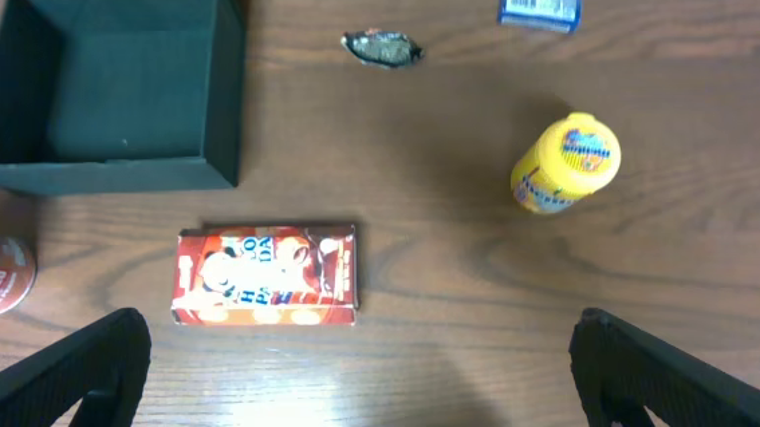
* **fingertip plane to the can near <568, 165>:** 8.4 in.
* **the can near <568, 165> left/right of gripper:** Right.
* **sideways move to the red snack bag near <262, 275>:** Left 3.0 in.
* **TCP to the red snack bag near <262, 275> along tool axis:** 8.0 in.
